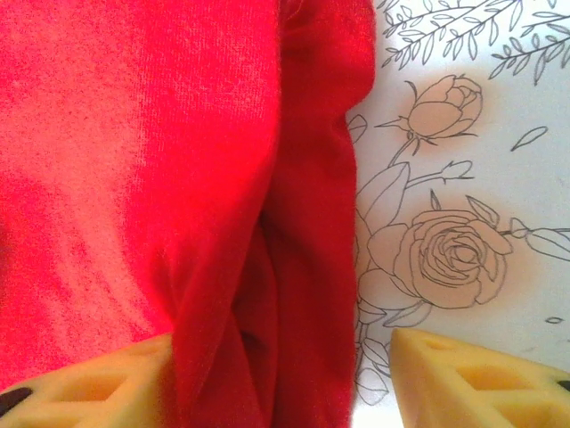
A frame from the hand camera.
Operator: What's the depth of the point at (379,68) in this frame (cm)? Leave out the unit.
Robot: 10.2
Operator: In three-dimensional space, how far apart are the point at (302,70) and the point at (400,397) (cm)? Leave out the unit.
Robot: 9.3
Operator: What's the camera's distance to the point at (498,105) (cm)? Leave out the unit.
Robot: 8.8
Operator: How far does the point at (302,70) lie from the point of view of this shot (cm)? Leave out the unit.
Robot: 10.1
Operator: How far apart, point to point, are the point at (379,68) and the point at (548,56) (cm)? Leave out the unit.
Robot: 4.1
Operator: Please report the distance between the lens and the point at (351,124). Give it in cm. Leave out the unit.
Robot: 10.4
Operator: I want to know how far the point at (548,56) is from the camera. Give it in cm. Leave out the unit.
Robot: 8.4
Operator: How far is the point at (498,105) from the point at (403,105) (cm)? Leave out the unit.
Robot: 2.4
